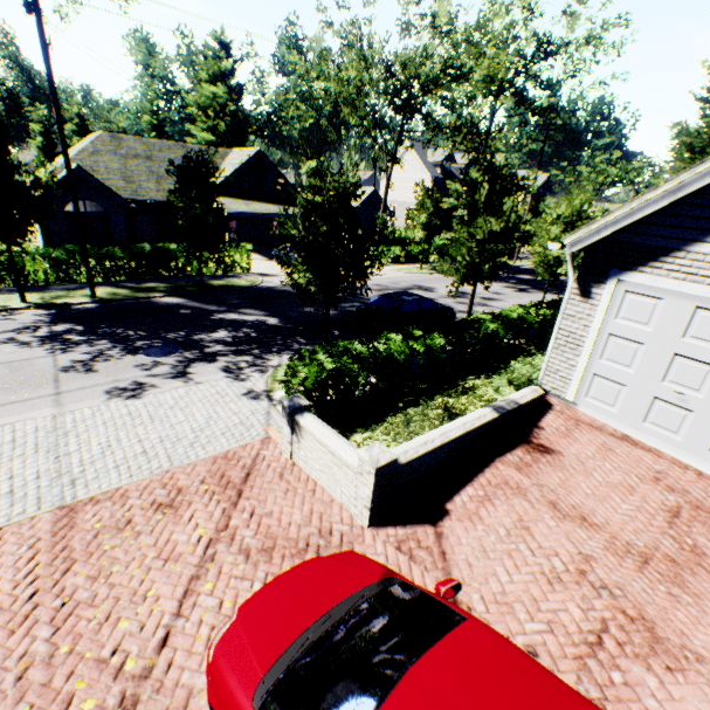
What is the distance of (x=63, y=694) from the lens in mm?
3856

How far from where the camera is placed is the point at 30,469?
7.24m

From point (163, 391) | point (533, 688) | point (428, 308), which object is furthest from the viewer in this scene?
point (428, 308)

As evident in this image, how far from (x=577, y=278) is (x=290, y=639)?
817cm

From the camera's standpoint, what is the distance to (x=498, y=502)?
6.14 meters

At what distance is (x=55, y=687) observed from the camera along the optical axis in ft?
12.9

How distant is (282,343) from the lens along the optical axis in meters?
14.1

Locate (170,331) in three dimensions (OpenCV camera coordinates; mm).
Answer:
(-6937, -877, 14107)

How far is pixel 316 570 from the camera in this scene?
4.08 metres

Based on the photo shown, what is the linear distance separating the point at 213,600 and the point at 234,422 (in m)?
4.72

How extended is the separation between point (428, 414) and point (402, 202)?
169ft

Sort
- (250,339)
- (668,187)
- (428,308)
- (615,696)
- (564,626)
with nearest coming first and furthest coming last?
(615,696)
(564,626)
(668,187)
(250,339)
(428,308)

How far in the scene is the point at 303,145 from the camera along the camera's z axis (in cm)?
1041

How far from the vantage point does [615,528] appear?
5563 mm

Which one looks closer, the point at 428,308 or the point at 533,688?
the point at 533,688

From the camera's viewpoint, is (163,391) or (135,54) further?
(135,54)

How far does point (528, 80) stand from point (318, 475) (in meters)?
40.4

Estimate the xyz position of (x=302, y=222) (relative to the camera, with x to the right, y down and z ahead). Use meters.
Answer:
(-1.58, -3.98, 11.27)

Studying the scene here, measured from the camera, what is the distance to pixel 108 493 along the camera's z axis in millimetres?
6927

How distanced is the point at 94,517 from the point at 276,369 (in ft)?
20.6

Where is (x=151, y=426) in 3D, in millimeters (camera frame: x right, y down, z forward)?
(-4714, 1654, 8718)

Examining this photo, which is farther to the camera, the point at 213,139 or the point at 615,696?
the point at 213,139

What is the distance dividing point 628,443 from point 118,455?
34.4 feet
